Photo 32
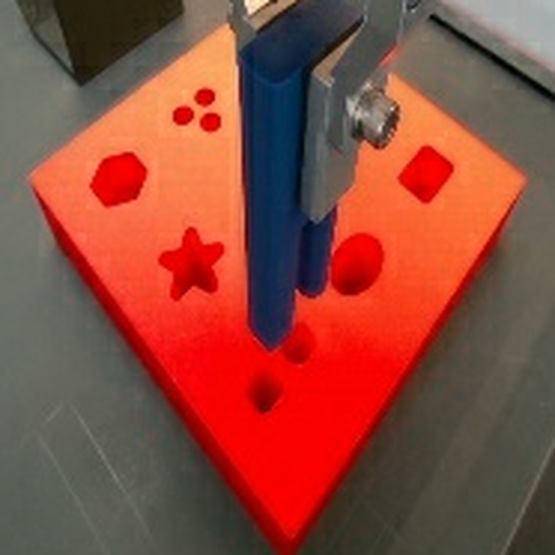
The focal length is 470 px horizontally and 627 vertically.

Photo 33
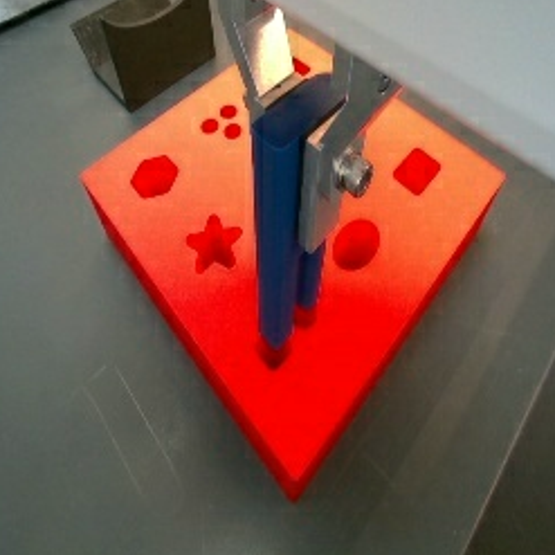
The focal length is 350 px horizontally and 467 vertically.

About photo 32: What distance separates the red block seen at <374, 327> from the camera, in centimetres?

Estimated at 25.3 centimetres.

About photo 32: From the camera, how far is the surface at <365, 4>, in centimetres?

Its depth is about 10.1 centimetres.

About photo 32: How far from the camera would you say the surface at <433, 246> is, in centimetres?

The camera is 27.7 centimetres from the surface at <433, 246>.

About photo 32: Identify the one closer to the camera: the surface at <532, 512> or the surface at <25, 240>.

I'd say the surface at <532, 512>.

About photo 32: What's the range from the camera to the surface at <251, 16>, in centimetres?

Around 12.1 centimetres.

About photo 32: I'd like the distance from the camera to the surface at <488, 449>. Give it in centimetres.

Roughly 27.7 centimetres from the viewpoint.

